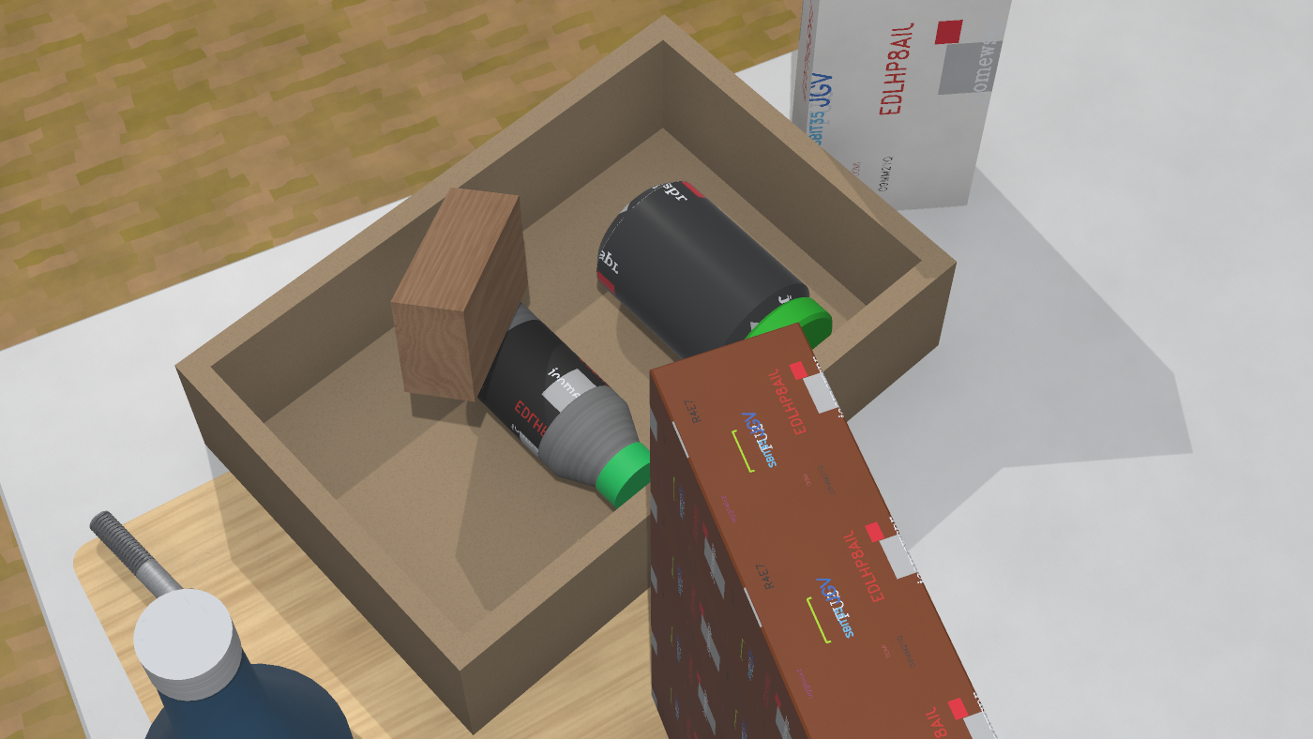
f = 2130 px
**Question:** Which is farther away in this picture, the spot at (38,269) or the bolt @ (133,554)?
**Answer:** The spot at (38,269).

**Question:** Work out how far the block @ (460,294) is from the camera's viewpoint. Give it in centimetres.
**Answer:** 92.7 cm.

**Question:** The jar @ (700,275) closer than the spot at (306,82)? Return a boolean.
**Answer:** True

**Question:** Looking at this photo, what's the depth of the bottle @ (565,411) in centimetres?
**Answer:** 97.5 cm.

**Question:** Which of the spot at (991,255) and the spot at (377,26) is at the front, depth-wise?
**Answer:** The spot at (991,255).

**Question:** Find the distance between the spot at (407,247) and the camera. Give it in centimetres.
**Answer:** 101.0 cm.

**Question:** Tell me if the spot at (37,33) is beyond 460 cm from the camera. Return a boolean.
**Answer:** False

